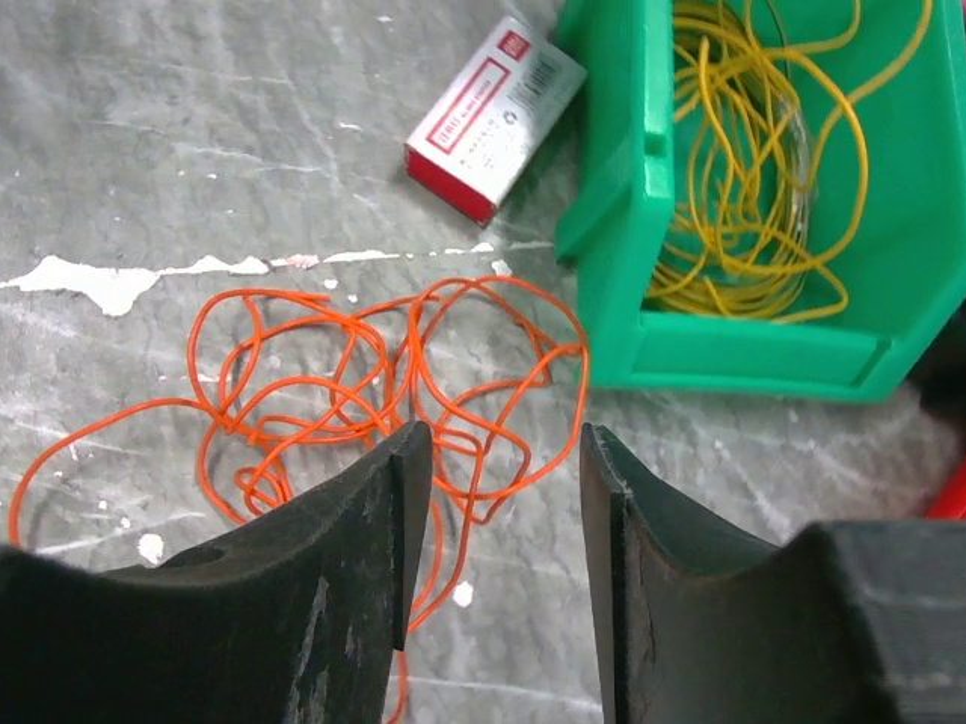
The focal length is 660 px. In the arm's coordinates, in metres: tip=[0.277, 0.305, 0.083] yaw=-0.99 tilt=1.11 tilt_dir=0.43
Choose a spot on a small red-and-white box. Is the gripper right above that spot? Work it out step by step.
Small red-and-white box: pixel (483, 128)
Where the gripper would land: (446, 461)
Gap right in the image ~ 0.006 m
Gap up in the image ~ 0.115 m
Image right, in the arm's axes = (cos(yaw), sin(yaw)) = (cos(-0.99), sin(-0.99)) = (0.549, -0.836)
Image up, in the arm's axes = (-sin(yaw), cos(yaw)) = (0.836, 0.549)
Move = gap right * image right + gap up * image up = 0.006 * (0.549, -0.836) + 0.115 * (0.836, 0.549) = (0.099, 0.058) m
New position = tip + move = (0.277, 0.305) + (0.099, 0.058) = (0.376, 0.363) m
Length of the move = sqrt(0.099**2 + 0.058**2) = 0.115 m
Lined up (within 0.02 m)? 0.115 >= 0.02, so no
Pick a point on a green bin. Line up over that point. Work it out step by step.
Green bin: pixel (915, 260)
Where the gripper would land: (446, 461)
Gap right in the image ~ 0.146 m
Gap up in the image ~ 0.066 m
Image right, in the arm's axes = (cos(yaw), sin(yaw)) = (cos(-0.99), sin(-0.99)) = (0.549, -0.836)
Image up, in the arm's axes = (-sin(yaw), cos(yaw)) = (0.836, 0.549)
Move = gap right * image right + gap up * image up = 0.146 * (0.549, -0.836) + 0.066 * (0.836, 0.549) = (0.135, -0.086) m
New position = tip + move = (0.277, 0.305) + (0.135, -0.086) = (0.412, 0.219) m
Length of the move = sqrt(0.135**2 + (-0.086)**2) = 0.160 m
Lined up already (within 0.02 m)? 0.160 >= 0.02, so no
